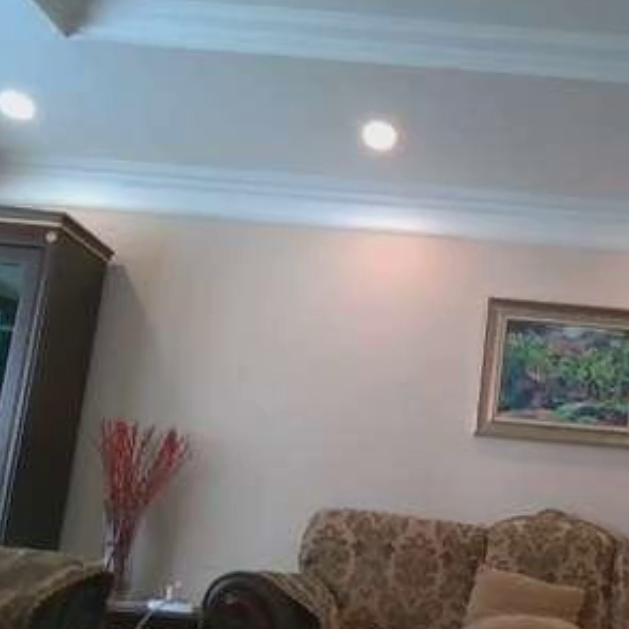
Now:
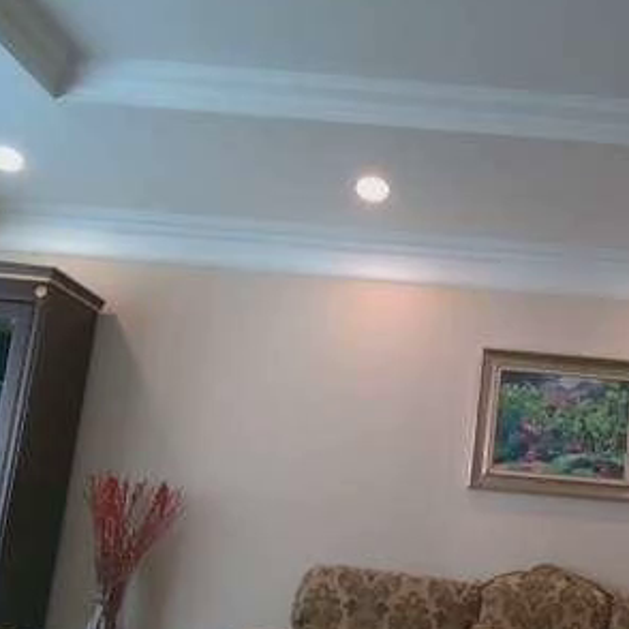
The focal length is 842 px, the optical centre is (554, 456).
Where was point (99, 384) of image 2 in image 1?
[108, 333]
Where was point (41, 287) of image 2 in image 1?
[52, 232]
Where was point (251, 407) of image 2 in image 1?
[258, 356]
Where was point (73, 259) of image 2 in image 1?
[82, 210]
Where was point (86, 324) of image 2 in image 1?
[95, 274]
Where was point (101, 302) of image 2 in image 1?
[110, 252]
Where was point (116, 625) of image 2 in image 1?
[125, 567]
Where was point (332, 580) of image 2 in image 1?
[339, 523]
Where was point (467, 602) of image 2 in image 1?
[473, 543]
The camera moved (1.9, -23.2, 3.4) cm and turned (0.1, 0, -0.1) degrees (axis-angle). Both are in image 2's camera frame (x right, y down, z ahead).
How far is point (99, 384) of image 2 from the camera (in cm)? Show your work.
Same point in image 1: (108, 333)
Lens distortion: small
With the camera's turn undone = (108, 333) rotated by (-0.1, 0, 0.1) degrees = (108, 334)
Parallax in y = 334 − 384 = -50 px
Pixels from centre = 334 − 456 = -122 px
Depth = (focal length × move down − pixels from centre × move ahead) ÷ parallax = (842 × (-23.2) − (-122) × 3.4) ÷ (-50) = (-19534.4 − (-414.8)) ÷ (-50) = -19119.6 ÷ (-50) = 382.4 cm
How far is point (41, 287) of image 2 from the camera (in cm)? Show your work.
Same point in image 1: (52, 232)
Lens distortion: too large to triangulate
Estimated depth ≈ 339.1 cm
